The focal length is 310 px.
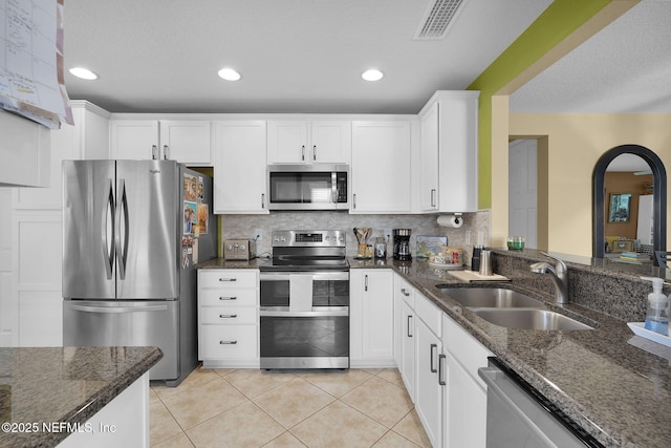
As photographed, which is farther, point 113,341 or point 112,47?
point 113,341

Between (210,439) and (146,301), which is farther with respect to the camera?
(146,301)

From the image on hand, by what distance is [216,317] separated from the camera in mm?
2676

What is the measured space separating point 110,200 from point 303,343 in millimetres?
1877

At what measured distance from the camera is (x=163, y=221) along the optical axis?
2.40 metres

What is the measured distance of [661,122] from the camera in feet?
11.0

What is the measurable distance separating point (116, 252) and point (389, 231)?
243cm

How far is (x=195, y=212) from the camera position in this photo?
269cm

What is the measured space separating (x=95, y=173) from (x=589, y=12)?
3.18m

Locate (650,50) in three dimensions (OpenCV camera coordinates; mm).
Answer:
(2107, -1157, 2098)

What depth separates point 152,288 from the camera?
2.40 metres

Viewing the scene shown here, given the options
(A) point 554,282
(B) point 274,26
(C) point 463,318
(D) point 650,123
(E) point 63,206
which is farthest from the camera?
(D) point 650,123

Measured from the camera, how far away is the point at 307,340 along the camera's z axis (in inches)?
103

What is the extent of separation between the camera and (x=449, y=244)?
307cm

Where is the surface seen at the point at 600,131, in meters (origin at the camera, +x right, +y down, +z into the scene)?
(2.85, -0.99, 3.37)

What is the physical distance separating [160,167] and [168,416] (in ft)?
5.73

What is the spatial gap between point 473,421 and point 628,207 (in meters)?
3.52

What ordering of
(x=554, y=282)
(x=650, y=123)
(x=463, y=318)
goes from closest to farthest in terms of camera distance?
1. (x=463, y=318)
2. (x=554, y=282)
3. (x=650, y=123)

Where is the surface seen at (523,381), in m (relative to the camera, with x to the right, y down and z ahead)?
(0.52, 0.43, 0.87)

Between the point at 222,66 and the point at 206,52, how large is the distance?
182 millimetres

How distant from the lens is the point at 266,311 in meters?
2.64

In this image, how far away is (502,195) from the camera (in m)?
2.28

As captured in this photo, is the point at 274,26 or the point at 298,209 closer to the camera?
the point at 274,26
